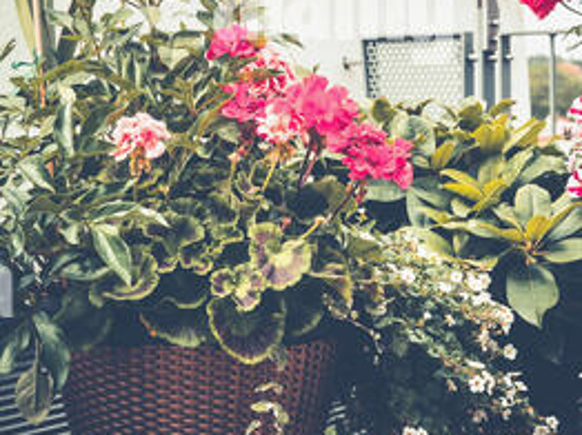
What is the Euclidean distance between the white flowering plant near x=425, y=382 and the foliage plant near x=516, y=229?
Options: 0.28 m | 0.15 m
0.28 m
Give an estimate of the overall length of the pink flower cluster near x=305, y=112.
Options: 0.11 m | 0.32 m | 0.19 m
0.32 m
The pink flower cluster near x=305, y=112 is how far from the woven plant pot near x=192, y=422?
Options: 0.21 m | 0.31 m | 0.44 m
0.44 m
